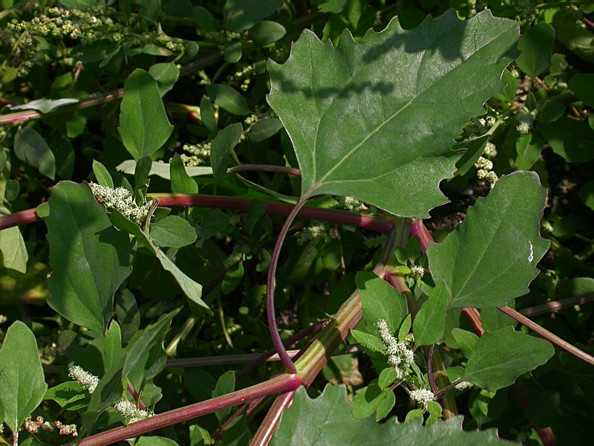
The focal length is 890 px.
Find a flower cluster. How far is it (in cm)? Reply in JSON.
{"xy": [120, 202], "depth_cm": 24.1}
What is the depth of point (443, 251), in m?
0.255
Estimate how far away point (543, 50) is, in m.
0.296
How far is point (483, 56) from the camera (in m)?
0.249
